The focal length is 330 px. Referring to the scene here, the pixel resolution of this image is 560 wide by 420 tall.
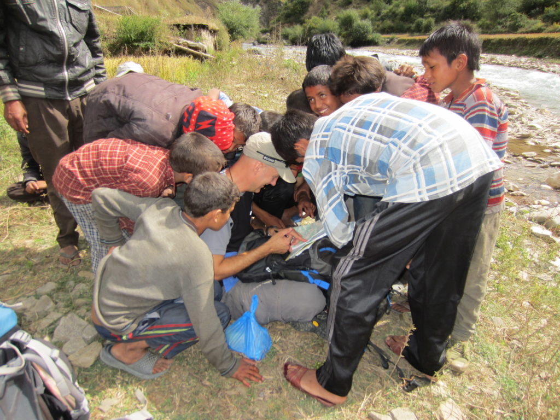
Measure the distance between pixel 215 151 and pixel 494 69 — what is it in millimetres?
21239

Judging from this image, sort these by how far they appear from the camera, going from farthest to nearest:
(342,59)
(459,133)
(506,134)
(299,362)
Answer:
(342,59)
(299,362)
(506,134)
(459,133)

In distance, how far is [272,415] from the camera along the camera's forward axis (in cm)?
183

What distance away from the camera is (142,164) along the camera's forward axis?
190 cm

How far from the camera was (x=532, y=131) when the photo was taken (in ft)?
27.2

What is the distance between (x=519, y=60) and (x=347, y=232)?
25.8 m

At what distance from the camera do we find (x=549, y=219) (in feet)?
12.9

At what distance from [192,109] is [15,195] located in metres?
2.39

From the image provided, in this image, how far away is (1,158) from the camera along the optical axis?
4.06m

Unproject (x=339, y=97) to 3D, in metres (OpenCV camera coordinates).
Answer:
(0.45, -0.85, 2.51)

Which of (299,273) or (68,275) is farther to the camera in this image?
(68,275)

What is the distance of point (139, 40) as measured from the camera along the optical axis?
1192 cm

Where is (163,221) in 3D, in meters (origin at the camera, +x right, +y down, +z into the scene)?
(-0.58, 0.06, 1.67)

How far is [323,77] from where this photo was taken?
102 inches

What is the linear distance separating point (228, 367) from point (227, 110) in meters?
1.60

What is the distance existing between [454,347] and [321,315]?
86cm

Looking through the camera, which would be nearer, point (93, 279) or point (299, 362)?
point (299, 362)

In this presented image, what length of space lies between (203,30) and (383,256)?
49.0 ft

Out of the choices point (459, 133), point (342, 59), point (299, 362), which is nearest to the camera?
point (459, 133)

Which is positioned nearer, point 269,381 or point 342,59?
point 269,381

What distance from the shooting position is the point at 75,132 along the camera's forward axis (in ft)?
9.21

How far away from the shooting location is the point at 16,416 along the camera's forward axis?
1.16 meters

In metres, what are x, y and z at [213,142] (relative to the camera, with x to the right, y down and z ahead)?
(-0.41, -0.42, 2.08)
